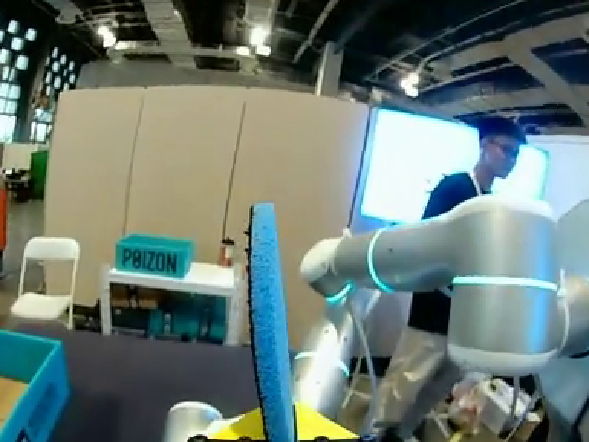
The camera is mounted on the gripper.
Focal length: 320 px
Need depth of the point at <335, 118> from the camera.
2.03 m

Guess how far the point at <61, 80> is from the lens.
5.58 m

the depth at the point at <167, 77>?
6.08 m

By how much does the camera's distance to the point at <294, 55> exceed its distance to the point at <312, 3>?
1.52 m

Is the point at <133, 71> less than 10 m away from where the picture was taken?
Yes

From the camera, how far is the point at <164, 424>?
0.54 m

